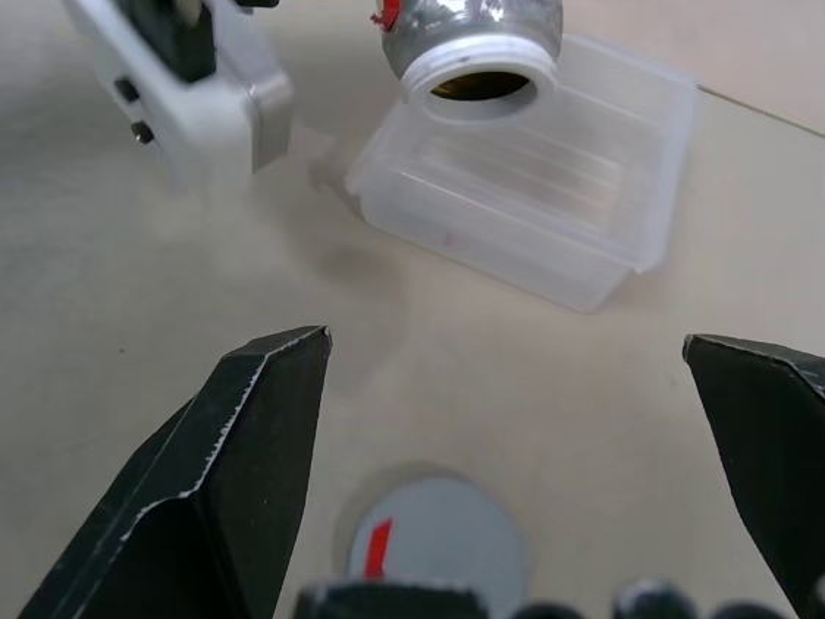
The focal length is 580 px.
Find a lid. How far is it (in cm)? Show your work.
Position in the image: (436, 547)
Endpoints: (367, 513), (525, 571)
Span in the image = √((525 - 367)² + (571 - 513)²) = 168 px
True span ≈ 5.0 cm
Distance from the camera = focal length · true span / span in the image = 580 · 5.0 / 168 = 17.3 cm
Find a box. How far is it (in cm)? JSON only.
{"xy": [546, 192], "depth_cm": 25.3}
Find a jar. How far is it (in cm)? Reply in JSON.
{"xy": [466, 2], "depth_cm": 13.8}
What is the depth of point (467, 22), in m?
0.137
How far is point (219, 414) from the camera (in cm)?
6.5
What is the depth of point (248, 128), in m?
0.122
